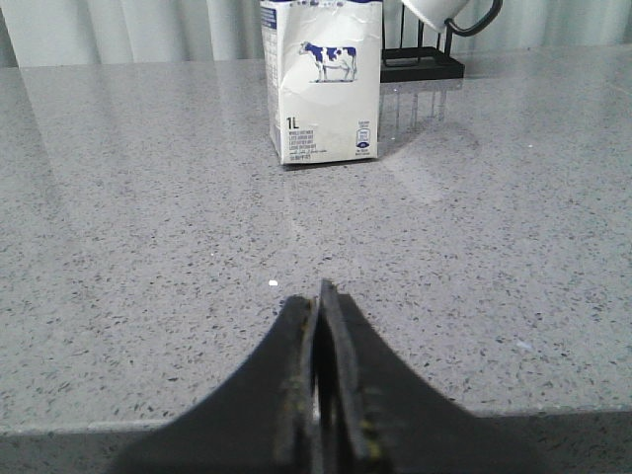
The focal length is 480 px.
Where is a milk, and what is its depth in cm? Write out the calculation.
Position in the image: (321, 83)
Opposite edges: (268, 82), (379, 82)
Size in pixels = 379 − 268 = 111 px
Physical size ≈ 7.9 cm
Depth = focal length × physical size / size in pixels = 480 × 7.9 / 111 = 34.2 cm
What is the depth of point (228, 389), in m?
0.074
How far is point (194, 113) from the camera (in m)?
0.497
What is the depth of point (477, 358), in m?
0.190
